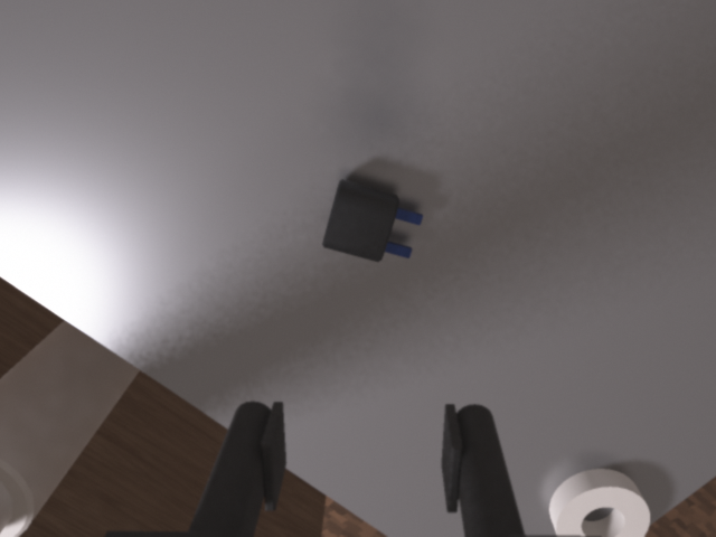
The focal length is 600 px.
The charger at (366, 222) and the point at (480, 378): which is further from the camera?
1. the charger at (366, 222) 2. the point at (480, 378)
2.
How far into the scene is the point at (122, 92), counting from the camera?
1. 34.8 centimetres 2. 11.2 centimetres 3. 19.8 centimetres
1.
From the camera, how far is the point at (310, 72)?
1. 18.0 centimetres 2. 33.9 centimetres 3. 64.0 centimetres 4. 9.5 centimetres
2.
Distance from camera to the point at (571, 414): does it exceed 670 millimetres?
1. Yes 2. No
2.
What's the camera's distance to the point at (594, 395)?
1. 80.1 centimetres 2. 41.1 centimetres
2.
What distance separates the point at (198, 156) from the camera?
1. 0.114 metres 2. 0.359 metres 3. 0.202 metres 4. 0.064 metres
2.
